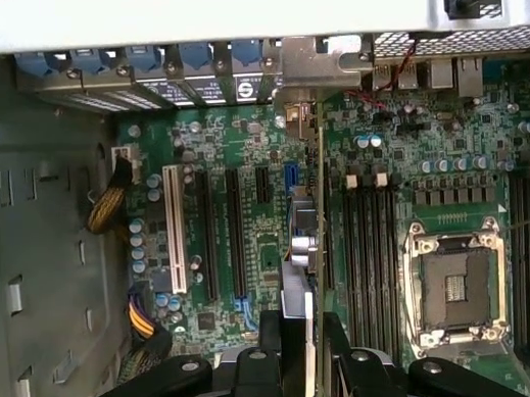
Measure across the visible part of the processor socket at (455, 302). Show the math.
Physical size ≈ 8.0 cm
Endpoints: (451, 234), (458, 343)
Size in the image = √((458 − 451)² + (343 − 234)²) = 109 px
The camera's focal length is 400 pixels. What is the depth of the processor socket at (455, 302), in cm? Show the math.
Depth = focal length × physical size ÷ size in the image = 400 × 8.0 ÷ 109 = 29.4 cm
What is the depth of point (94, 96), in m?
0.188
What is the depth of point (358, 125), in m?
0.283
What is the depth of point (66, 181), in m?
0.210
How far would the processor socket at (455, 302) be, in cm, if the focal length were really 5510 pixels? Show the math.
Depth = focal length × physical size ÷ size in the image = 5510 × 8.0 ÷ 109 = 404.4 cm
